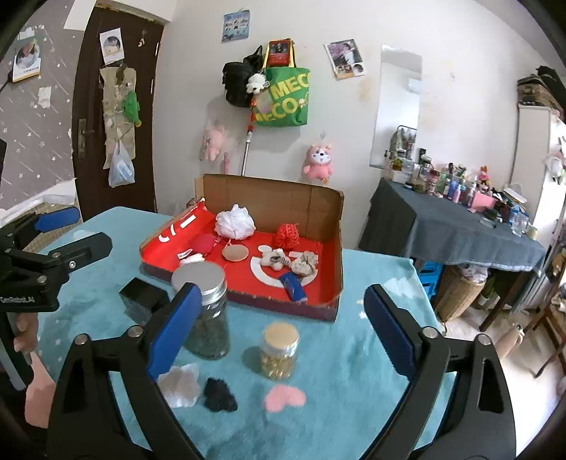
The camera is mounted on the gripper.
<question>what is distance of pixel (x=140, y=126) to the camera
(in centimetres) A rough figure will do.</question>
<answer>137 cm.</answer>
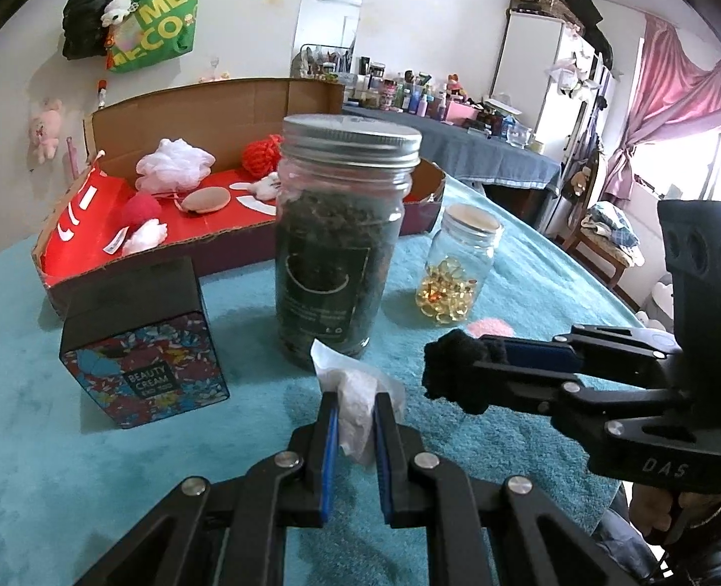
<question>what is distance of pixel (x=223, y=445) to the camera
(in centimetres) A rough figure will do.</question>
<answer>12 cm.</answer>
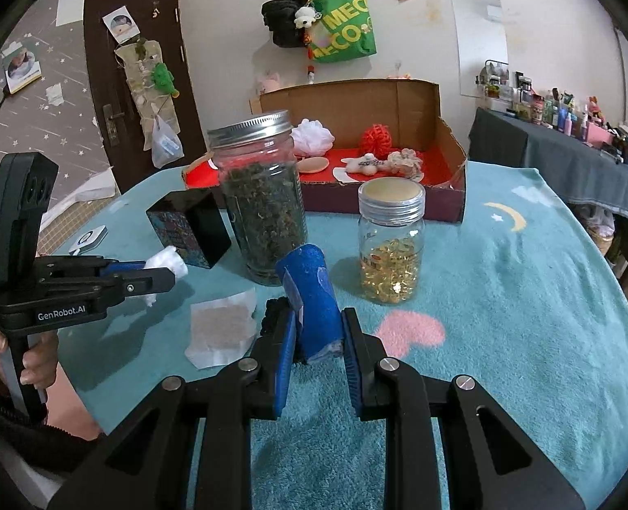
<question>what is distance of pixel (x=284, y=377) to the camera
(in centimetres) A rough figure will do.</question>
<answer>8 cm.</answer>
